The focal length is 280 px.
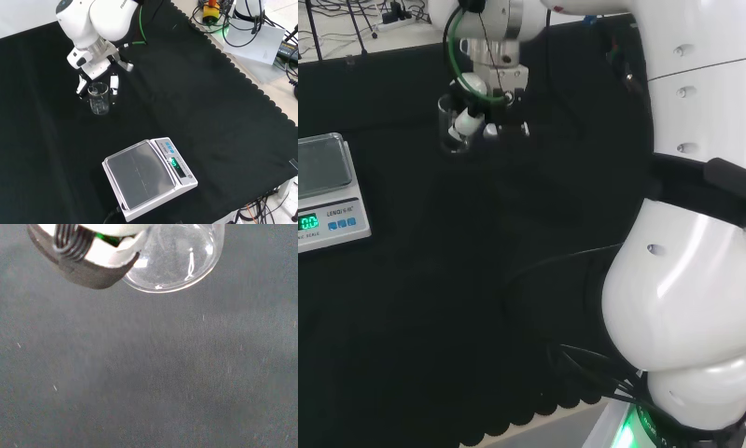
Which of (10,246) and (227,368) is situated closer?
(227,368)

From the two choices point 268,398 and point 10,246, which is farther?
point 10,246

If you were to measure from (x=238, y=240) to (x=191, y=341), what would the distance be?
0.358ft

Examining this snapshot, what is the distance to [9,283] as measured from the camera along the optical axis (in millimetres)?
276

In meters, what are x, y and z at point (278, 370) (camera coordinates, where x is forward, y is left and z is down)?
(0.170, -0.076, 0.020)

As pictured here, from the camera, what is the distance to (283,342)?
18.0 centimetres

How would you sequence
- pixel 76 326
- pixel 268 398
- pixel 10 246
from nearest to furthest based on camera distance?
pixel 268 398
pixel 76 326
pixel 10 246

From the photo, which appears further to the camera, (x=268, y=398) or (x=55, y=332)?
(x=55, y=332)

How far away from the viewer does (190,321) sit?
8.06 inches

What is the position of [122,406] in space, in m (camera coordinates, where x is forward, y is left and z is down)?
(0.177, 0.017, 0.044)

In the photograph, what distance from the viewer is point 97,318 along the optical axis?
225 mm

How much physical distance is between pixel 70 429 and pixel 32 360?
6.7 cm

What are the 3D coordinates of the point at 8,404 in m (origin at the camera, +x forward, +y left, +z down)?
(0.196, 0.096, 0.047)

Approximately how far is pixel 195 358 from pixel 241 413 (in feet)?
0.146

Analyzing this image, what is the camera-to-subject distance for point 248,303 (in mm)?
203

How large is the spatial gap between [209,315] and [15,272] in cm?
20.0

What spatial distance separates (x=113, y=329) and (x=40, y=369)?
60mm

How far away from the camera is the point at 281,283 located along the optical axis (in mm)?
207

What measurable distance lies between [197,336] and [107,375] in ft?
0.219

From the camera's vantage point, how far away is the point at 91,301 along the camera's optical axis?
0.782 feet

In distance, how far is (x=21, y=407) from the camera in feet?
0.632

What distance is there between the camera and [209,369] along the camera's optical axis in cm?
18.0

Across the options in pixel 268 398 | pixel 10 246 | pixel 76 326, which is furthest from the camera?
pixel 10 246
